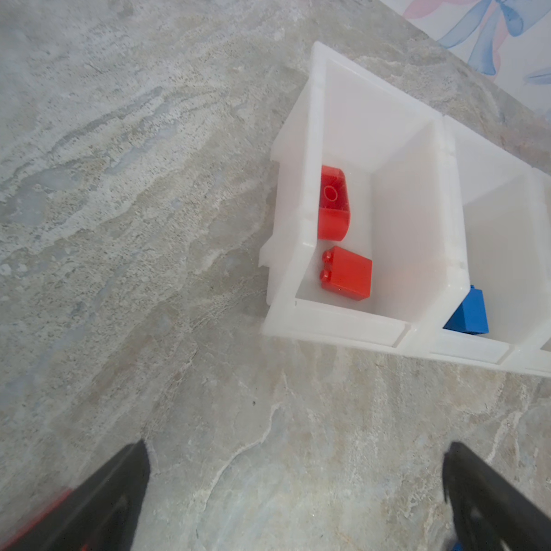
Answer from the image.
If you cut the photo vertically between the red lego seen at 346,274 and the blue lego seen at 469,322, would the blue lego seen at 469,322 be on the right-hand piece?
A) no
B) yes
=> B
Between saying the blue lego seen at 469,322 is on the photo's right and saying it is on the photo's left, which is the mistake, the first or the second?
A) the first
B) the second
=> B
